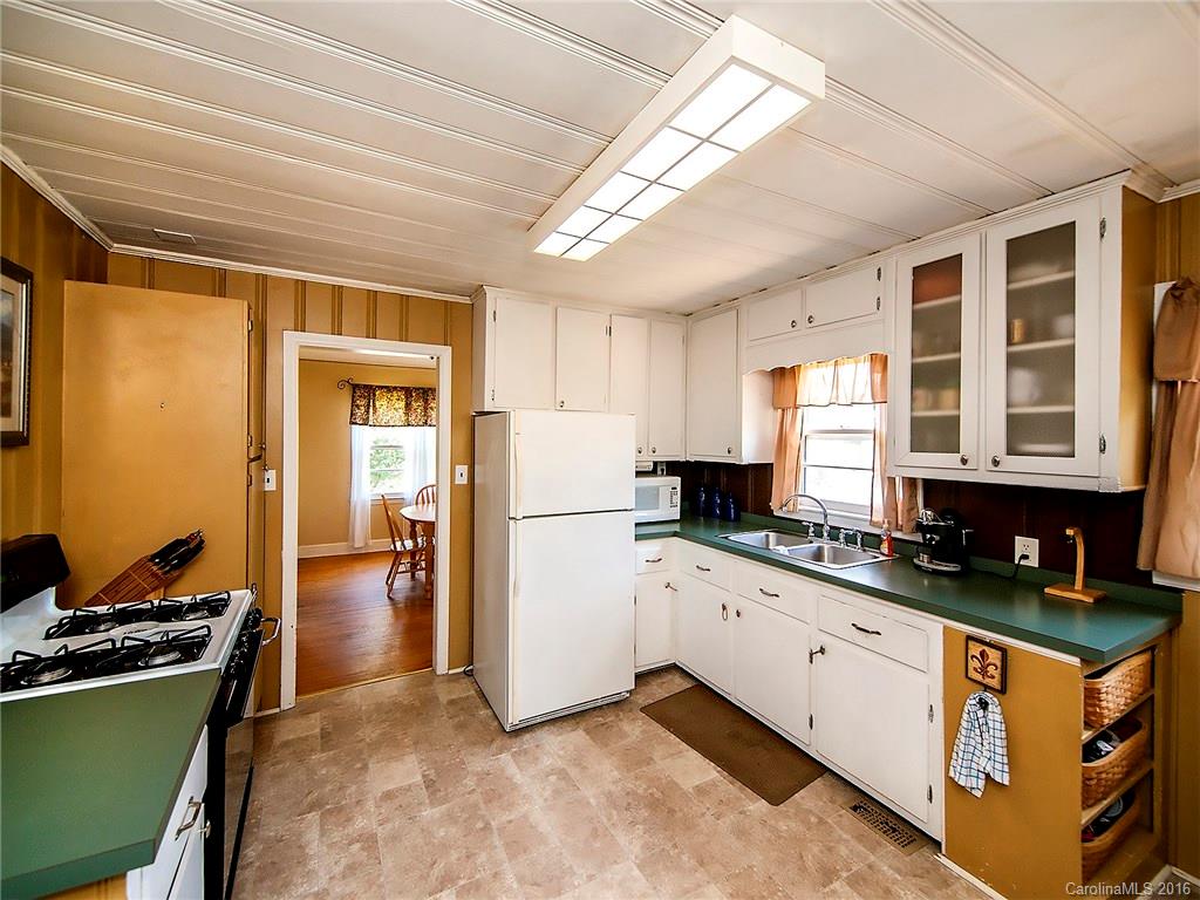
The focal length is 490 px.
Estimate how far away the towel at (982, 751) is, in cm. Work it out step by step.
Endpoints: (974, 692), (980, 797)
Physical size ≈ 34.9 cm
Size in pixels = √((980 − 974)² + (797 − 692)²) = 105 px
Depth = focal length × physical size / size in pixels = 490 × 34.9 / 105 = 162.9 cm
